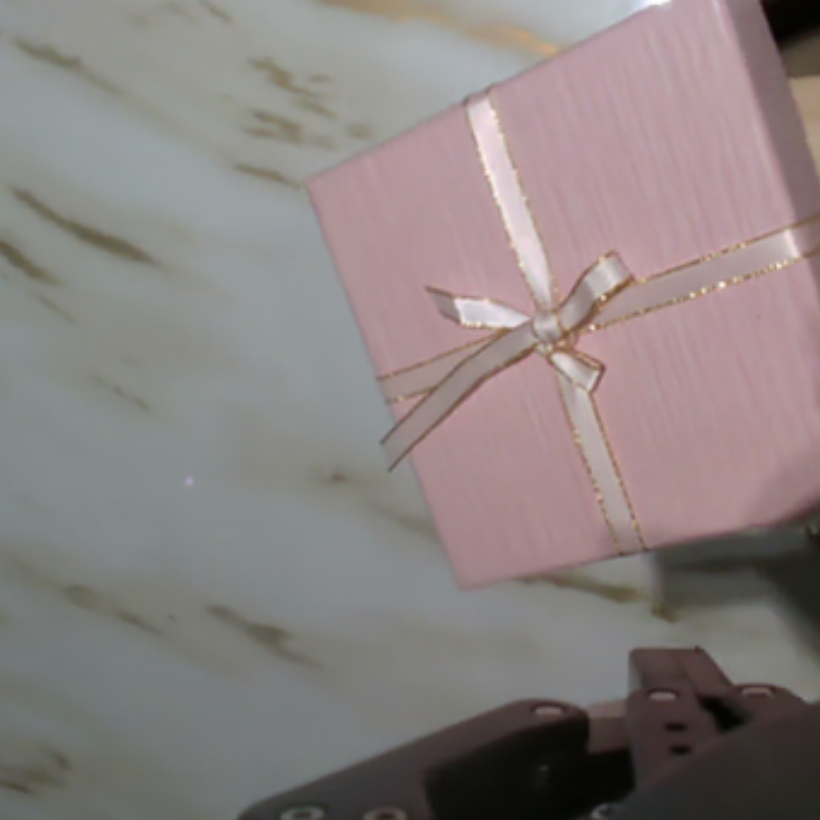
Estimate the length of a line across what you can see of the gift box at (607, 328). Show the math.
Real size ≈ 14.8 cm
Opposite edges: (528, 70), (673, 542)
Size in pixels = √((673 - 528)² + (542 - 70)²) = 494 px
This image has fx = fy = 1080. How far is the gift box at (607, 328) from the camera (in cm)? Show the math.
Distance from the camera = focal length · real size / size in pixels = 1080 · 14.8 / 494 = 32.4 cm
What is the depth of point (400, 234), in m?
0.35
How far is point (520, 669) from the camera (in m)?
0.45
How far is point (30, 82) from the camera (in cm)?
44.7
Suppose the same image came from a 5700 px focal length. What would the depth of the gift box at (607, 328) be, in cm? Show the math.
Distance from the camera = focal length · real size / size in pixels = 5700 · 14.8 / 494 = 170.8 cm
